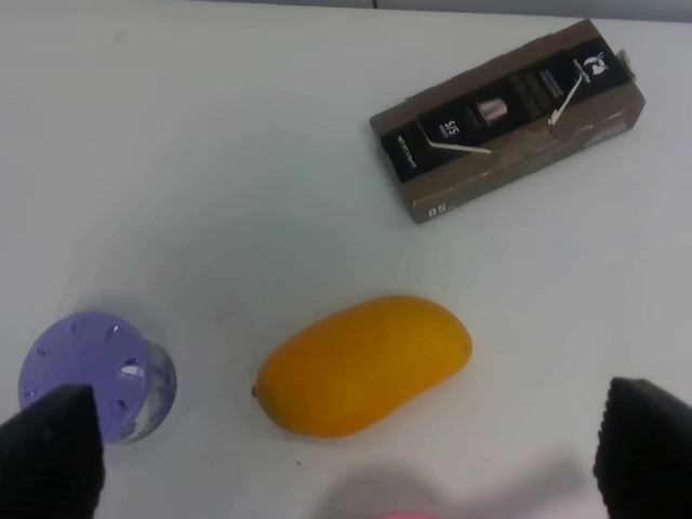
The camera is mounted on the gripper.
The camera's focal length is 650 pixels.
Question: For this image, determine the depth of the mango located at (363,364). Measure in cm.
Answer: 33.6 cm.

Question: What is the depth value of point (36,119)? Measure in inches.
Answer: 19.2 in.

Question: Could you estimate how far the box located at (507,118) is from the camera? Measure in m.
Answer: 0.381 m.

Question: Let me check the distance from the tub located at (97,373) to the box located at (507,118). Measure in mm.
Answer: 273 mm.

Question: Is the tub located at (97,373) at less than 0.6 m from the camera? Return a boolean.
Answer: True

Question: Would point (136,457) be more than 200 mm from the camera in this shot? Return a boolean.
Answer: True

